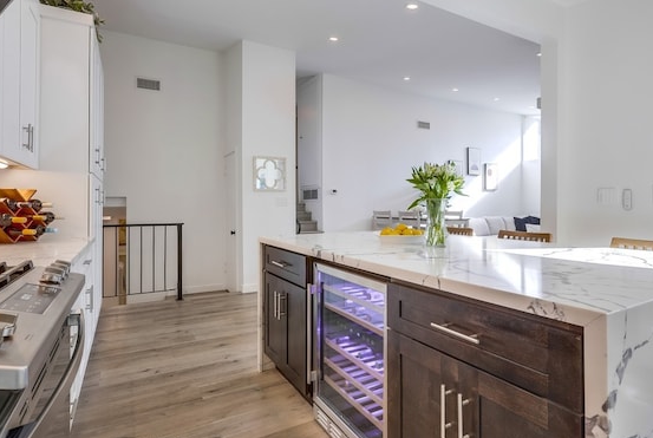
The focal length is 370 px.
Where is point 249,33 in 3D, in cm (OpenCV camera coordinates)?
(-96, -232, 448)

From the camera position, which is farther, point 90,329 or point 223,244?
point 223,244

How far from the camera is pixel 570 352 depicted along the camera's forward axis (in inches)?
32.4

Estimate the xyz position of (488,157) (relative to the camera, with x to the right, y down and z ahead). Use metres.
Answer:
(3.71, -1.42, 8.66)

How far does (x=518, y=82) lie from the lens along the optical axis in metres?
6.65

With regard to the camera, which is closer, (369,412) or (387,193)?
(369,412)

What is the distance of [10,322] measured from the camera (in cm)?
65

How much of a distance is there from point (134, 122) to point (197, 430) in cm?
396

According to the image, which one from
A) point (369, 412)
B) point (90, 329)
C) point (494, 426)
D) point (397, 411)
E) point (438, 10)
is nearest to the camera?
point (494, 426)

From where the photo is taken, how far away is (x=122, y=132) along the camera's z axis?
14.6 feet

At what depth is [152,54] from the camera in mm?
4617

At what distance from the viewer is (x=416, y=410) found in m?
1.25

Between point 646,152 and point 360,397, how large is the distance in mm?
3155

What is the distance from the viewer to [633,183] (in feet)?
10.6

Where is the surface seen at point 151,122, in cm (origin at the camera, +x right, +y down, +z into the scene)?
(-228, -126, 464)

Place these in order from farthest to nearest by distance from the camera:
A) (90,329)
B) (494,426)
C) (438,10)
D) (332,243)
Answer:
1. (438,10)
2. (90,329)
3. (332,243)
4. (494,426)

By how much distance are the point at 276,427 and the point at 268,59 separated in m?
4.40

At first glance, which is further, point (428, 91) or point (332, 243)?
point (428, 91)

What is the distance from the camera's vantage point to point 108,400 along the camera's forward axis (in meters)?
2.09

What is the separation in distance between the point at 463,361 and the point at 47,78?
3005 millimetres

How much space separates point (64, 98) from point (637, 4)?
458 cm

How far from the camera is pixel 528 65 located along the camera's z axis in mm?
5832

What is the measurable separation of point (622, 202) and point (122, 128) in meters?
5.32
